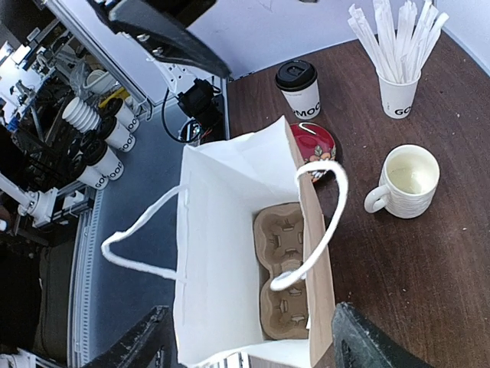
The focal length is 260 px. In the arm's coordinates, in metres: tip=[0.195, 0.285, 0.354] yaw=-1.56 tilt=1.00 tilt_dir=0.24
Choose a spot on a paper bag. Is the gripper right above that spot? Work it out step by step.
Paper bag: at (239, 176)
Spot straight below the gripper: (326, 319)
Offset right in the picture ≈ -0.067 m
Offset up in the picture ≈ 0.168 m
Picture right, in the arm's axes = (cos(yaw), sin(yaw)) = (cos(-1.56), sin(-1.56)) = (0.011, -1.000)
Picture up, in the arm's axes = (-sin(yaw), cos(yaw)) = (1.000, 0.011)
Move = offset right × picture right + offset up × picture up = -0.067 × (0.011, -1.000) + 0.168 × (1.000, 0.011) = (0.167, 0.069) m
New position = tip + move = (0.195, 0.285) + (0.167, 0.069) = (0.362, 0.354) m
Length of the move = √(0.167² + 0.069²) = 0.181 m
Lined up (within 0.02 m)? 0.181 ≥ 0.02, so no
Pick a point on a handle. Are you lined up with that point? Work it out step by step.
Handle: at (378, 203)
Spot straight below the gripper: (326, 319)
Offset right in the picture ≈ 0.112 m
Offset up in the picture ≈ 0.174 m
Picture right, in the arm's axes = (cos(yaw), sin(yaw)) = (cos(-1.56), sin(-1.56)) = (0.011, -1.000)
Picture up, in the arm's axes = (-sin(yaw), cos(yaw)) = (1.000, 0.011)
Move = offset right × picture right + offset up × picture up = 0.112 × (0.011, -1.000) + 0.174 × (1.000, 0.011) = (0.175, -0.110) m
New position = tip + move = (0.195, 0.285) + (0.175, -0.110) = (0.370, 0.175) m
Length of the move = √(0.175² + (-0.110)²) = 0.207 m
Lined up (within 0.02 m)? 0.207 ≥ 0.02, so no
